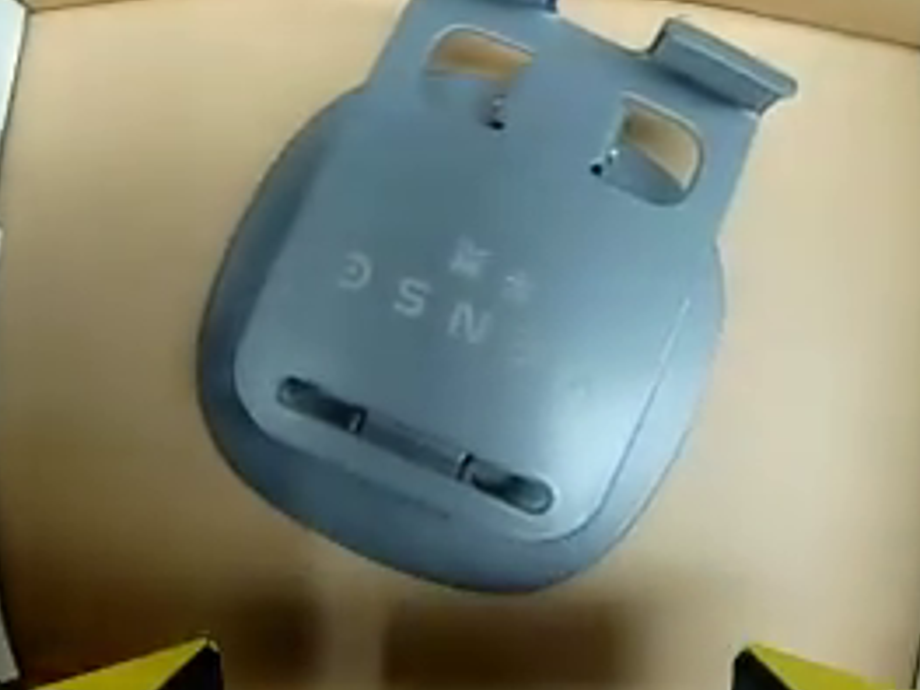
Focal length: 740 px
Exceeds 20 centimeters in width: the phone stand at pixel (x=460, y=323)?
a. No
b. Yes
a

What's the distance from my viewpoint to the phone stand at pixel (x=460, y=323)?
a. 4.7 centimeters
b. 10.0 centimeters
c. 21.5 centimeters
b

